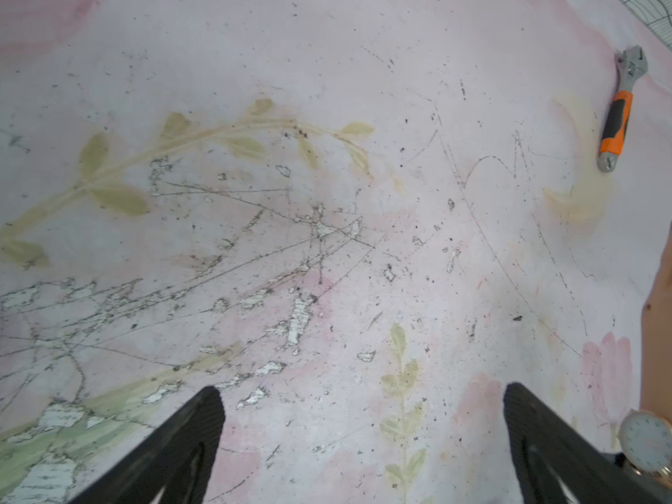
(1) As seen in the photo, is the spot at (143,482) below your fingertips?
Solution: Yes.
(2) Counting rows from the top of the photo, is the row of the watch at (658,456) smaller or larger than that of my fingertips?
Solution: Larger.
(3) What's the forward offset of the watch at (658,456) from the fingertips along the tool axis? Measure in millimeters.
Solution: 29 mm.
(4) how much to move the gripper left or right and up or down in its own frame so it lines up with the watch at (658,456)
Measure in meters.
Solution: Right 0.162 m, down 0.083 m.
